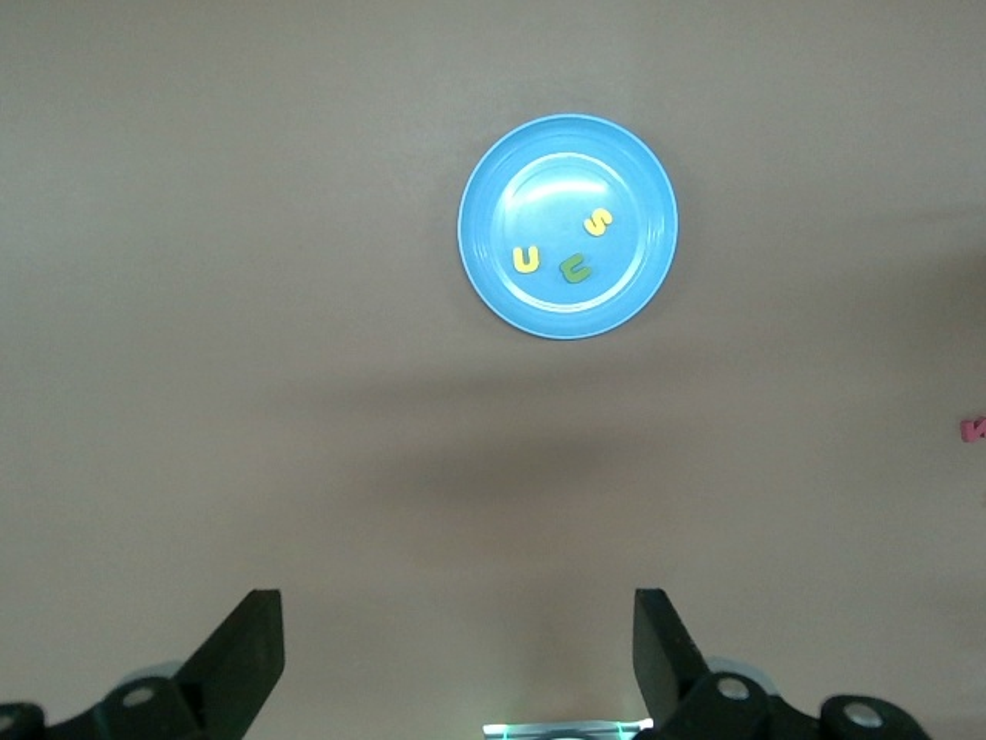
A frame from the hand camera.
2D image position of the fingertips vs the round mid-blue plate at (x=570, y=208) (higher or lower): lower
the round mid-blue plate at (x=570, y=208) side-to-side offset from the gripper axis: right by 0.077 meters
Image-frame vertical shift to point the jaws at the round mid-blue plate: up
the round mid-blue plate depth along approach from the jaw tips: 0.404 meters
